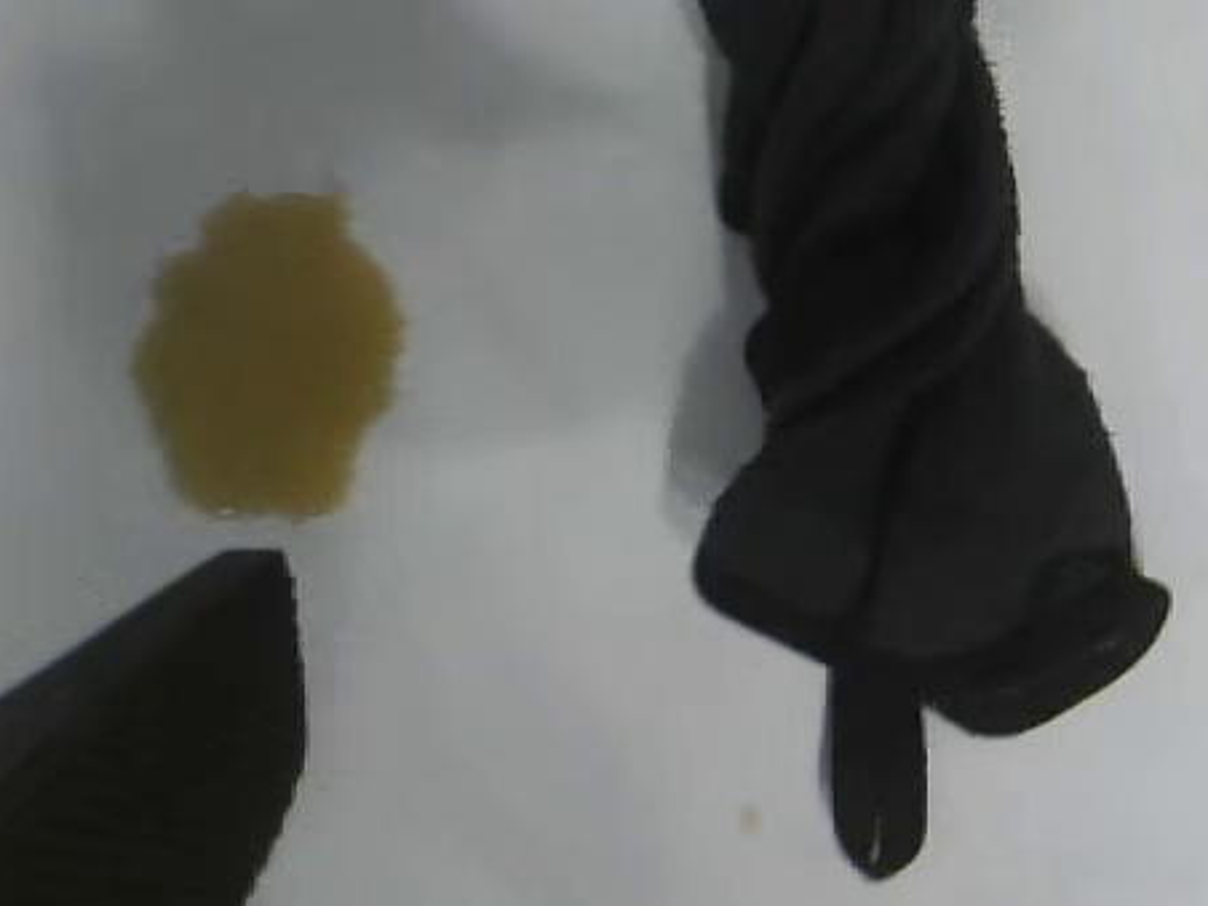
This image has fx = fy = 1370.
Using screen coordinates where y increases downward, is the dy needed to move a cursor from the black rag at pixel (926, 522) to the yellowish-brown stain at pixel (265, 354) negative or positive?
Options: negative | positive
Answer: negative
Split the photo with one vertical cut so the black rag and the yellowish-brown stain land in different parts: is the black rag in the right or left part?
Options: left | right
Answer: right
If each object's y is its pixel distance from the top edge of the image, which is nearer zero, the black rag or the yellowish-brown stain?
Options: the yellowish-brown stain | the black rag
Answer: the yellowish-brown stain
Suppose the yellowish-brown stain is moved to where the black rag now sits. Which way does it go in the image, right or left?
Options: left | right
Answer: right
